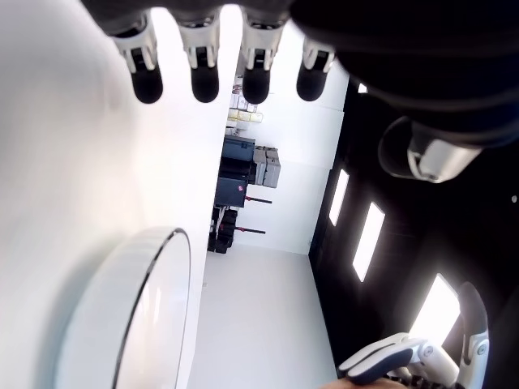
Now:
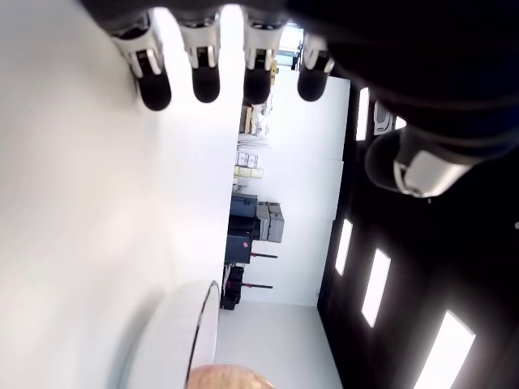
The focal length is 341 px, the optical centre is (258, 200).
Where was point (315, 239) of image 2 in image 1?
[310, 187]
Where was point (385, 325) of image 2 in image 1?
[375, 281]
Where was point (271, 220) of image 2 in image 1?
[267, 164]
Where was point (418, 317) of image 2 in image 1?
[408, 277]
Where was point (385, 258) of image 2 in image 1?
[379, 213]
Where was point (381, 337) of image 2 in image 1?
[371, 292]
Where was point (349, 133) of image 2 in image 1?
[352, 85]
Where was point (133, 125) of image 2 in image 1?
[81, 45]
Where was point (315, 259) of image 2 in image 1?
[309, 208]
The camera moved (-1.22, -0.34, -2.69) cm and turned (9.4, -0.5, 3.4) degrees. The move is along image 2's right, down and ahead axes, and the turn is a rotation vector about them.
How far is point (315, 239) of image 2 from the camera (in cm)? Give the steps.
Match in image 1: (310, 187)
Lens distortion: small
With the camera's turn undone = (310, 187) rotated by (-9.4, 0.5, -3.4) degrees = (314, 240)
Shift in x = 314 - 315 = -1 px, too small to triangulate
Depth ≈ 437.1 cm
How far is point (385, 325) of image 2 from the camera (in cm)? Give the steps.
Match in image 1: (375, 281)
Lens distortion: too large to triangulate
Depth ≈ 264.6 cm
